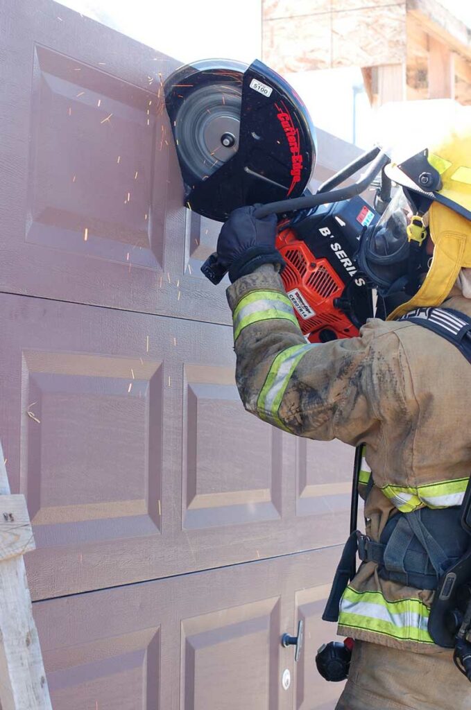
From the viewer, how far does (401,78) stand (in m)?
4.62

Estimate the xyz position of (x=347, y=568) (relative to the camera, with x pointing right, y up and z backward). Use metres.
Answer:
(0.30, -0.57, -2.18)

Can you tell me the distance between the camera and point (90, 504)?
2307 mm

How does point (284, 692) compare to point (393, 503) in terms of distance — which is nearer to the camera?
point (393, 503)

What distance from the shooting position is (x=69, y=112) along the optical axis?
2.31 meters

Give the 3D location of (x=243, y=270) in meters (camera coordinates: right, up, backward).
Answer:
(0.02, 0.23, -2.19)

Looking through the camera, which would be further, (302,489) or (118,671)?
(302,489)

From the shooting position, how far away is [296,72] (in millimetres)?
4895

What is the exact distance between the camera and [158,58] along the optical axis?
2562 millimetres

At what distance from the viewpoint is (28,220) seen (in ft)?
7.22

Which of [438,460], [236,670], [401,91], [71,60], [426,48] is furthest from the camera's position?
[426,48]

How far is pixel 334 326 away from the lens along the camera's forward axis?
2482 mm

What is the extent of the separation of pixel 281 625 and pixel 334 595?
91 centimetres

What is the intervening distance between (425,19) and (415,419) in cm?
390

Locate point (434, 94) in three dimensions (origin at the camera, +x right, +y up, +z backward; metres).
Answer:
(1.42, 1.86, -5.82)

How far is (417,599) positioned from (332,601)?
0.98 ft

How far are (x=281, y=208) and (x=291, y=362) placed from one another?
52 centimetres

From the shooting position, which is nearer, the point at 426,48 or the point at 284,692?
the point at 284,692

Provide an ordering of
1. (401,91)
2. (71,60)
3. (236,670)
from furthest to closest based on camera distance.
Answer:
(401,91), (236,670), (71,60)

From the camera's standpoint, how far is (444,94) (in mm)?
5766

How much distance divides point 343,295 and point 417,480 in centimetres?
68

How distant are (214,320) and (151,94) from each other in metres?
0.76

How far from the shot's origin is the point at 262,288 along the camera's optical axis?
7.03 ft
